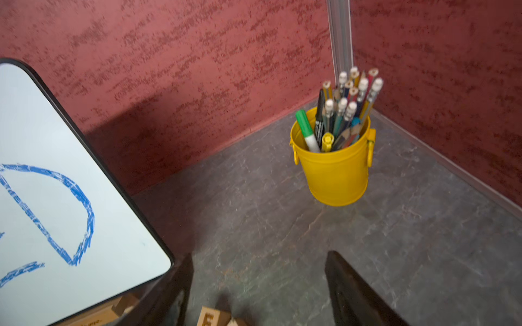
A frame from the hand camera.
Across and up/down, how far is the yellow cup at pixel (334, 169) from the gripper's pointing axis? Go 9.3 centimetres right and 2.4 centimetres down.
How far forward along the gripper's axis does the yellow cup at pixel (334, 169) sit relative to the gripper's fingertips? Approx. 13.6 centimetres.
